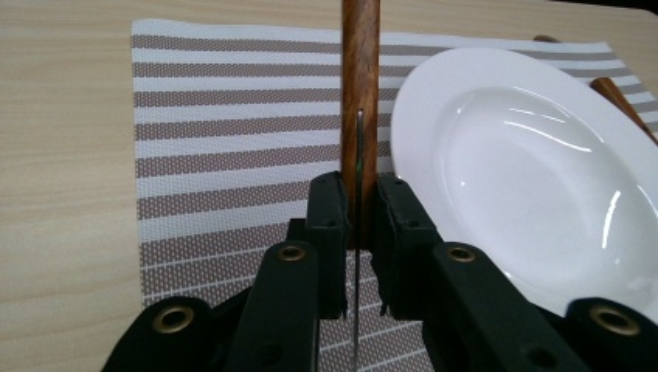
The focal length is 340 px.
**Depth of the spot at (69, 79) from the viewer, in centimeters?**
Around 18.4 centimeters

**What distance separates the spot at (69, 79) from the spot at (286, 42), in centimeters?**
Around 13.3 centimeters

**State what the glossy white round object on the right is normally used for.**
It is normally used for serving food.

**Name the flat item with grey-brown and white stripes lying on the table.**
It is a woven placemat.

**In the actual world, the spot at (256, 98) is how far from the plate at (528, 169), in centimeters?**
Around 18.7 centimeters

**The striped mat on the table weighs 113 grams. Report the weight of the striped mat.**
The striped mat weighs 113 grams.

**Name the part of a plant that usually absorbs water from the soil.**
The roots

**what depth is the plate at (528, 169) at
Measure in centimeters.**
Around 22.8 centimeters

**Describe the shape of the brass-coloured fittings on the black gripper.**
Round, like small rings

